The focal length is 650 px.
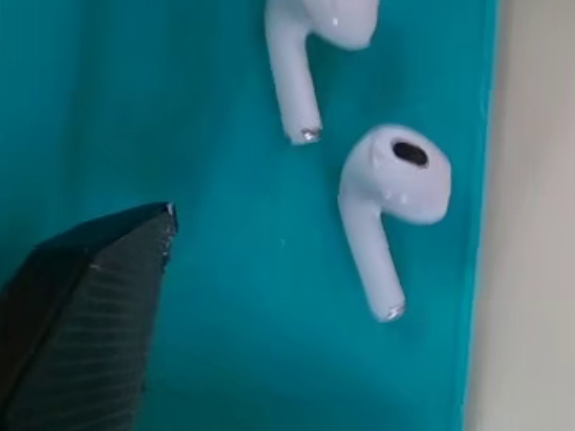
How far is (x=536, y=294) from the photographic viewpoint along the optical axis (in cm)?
12.7

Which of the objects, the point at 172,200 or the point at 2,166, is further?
the point at 172,200

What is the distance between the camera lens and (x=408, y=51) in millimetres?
123

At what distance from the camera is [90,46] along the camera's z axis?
118 millimetres

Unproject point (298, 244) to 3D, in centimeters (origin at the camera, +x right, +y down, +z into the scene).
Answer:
(0.2, 0.5, 12.4)

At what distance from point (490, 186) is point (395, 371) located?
41 millimetres

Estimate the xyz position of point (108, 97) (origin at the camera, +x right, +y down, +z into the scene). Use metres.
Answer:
(-0.032, -0.021, 0.119)

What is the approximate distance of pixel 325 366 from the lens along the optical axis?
12.4cm

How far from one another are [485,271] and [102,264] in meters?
0.08

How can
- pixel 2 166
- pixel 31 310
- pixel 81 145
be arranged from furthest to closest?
pixel 81 145 → pixel 2 166 → pixel 31 310

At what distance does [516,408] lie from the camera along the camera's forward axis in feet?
0.42

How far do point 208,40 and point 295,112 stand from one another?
22 mm

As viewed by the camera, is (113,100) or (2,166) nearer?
(2,166)

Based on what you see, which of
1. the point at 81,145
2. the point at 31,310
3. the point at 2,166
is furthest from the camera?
the point at 81,145

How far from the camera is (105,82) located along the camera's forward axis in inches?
4.66

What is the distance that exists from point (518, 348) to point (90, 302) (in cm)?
8.8

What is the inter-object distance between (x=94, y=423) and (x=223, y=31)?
7.4 centimetres

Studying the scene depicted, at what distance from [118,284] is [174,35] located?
0.185ft

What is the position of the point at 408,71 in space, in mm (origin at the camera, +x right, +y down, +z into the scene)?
(24, -28, 123)

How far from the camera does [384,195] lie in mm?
115

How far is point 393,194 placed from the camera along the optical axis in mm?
114

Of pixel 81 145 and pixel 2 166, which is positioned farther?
pixel 81 145

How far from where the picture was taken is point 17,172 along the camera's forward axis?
9.5 cm
